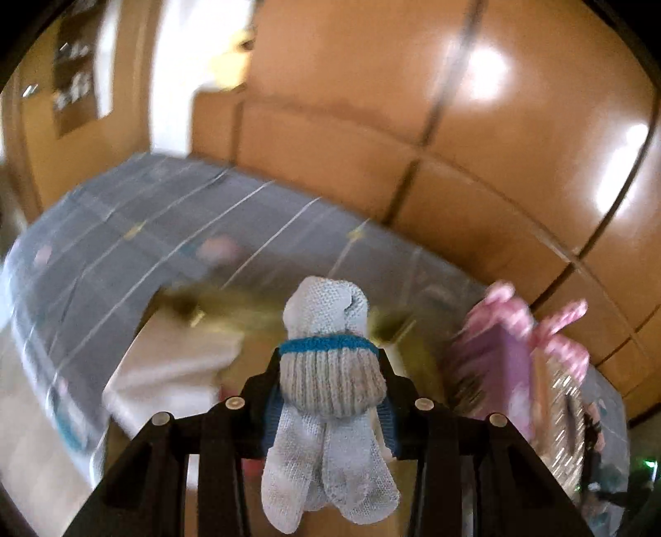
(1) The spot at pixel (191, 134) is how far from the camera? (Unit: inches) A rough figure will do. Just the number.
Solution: 21
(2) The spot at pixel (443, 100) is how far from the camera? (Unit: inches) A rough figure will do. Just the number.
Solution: 11
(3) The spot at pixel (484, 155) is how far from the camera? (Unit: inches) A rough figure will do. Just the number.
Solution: 12
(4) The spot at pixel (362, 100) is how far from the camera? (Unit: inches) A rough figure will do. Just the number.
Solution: 13
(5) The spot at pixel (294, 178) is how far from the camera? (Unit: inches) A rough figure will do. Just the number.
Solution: 20
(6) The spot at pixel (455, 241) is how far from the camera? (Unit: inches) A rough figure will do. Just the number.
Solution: 17
